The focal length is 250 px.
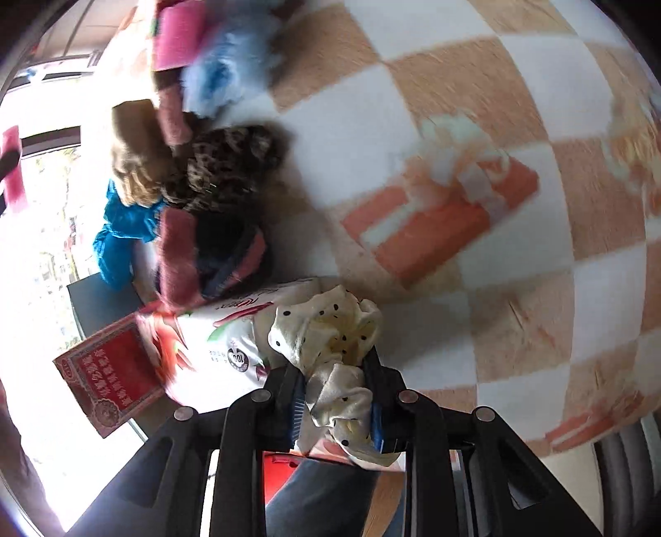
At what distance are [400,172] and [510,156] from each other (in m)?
0.04

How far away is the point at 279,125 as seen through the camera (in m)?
0.10

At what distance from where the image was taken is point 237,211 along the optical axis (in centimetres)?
12.6

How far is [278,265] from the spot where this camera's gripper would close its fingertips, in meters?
0.05

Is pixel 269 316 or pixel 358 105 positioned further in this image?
pixel 269 316

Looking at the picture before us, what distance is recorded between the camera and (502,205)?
0.244 ft

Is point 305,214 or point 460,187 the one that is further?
point 305,214

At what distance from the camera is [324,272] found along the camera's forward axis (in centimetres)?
11.9

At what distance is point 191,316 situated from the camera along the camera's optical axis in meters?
0.12

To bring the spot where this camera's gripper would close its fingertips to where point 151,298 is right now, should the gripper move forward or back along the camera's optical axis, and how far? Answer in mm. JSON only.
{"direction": "forward", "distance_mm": 112}

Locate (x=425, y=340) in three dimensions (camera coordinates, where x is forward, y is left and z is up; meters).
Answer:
(0.108, -0.042, -0.026)

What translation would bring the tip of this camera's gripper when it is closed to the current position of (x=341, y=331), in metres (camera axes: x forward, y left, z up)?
(-0.033, -0.002, 0.018)

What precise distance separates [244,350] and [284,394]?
0.116ft

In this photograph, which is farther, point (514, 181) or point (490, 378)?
point (490, 378)

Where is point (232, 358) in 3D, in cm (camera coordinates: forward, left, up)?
(11.0, 4.8, -3.6)

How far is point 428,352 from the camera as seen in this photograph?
109 mm

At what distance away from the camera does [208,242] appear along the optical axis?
11.7 cm

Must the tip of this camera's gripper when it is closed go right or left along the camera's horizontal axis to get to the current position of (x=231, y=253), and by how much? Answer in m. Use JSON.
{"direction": "left", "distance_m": 0.053}

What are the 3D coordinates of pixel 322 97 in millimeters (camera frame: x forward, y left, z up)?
(87, 5, 78)

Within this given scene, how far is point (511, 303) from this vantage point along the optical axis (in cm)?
8.4

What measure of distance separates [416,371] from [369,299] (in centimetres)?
4.3

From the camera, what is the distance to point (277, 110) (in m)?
0.10

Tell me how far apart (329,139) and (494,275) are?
0.281 ft

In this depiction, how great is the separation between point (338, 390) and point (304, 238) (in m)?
0.07
